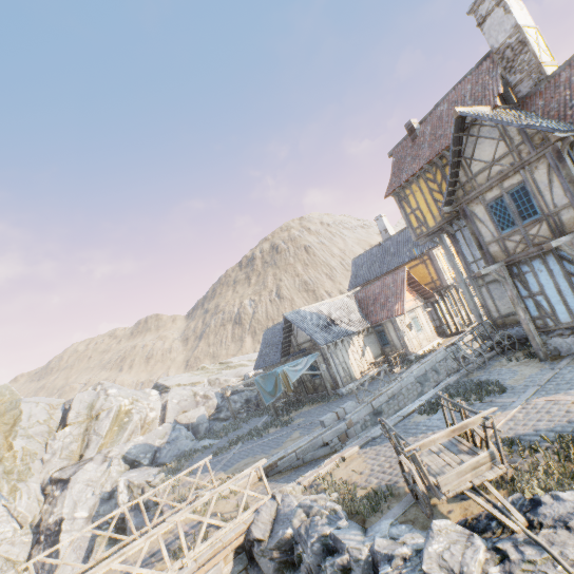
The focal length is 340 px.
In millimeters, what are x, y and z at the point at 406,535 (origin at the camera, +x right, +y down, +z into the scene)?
(2227, 4611, 5976)

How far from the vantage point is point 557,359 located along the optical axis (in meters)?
11.9

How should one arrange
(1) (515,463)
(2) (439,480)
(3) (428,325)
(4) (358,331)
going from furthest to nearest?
(3) (428,325) > (4) (358,331) > (1) (515,463) > (2) (439,480)

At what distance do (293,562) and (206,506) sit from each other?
15.0 feet

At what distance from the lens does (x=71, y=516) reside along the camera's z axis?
2008 centimetres

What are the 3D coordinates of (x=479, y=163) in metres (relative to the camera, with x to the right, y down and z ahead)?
(7.55, -4.80, 12.95)

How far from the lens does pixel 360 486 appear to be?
8.55 meters

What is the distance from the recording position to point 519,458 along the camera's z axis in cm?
705

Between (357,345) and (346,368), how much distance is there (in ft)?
7.00

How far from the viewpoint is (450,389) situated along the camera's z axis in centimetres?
1289

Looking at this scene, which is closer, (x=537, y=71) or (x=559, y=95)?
(x=559, y=95)

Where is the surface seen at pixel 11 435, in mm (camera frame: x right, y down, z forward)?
(-19504, 10615, 24770)

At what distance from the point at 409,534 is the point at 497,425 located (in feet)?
14.9

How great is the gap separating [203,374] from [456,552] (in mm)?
42716

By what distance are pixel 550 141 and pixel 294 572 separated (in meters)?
14.4

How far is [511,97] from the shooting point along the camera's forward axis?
1479 cm

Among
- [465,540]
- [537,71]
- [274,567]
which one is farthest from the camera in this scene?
[537,71]

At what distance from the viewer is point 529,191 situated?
38.1ft

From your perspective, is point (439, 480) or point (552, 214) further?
point (552, 214)

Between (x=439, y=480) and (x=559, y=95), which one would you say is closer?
(x=439, y=480)

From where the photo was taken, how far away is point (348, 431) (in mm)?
15266

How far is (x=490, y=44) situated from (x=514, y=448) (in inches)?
635

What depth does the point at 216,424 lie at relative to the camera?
28349mm
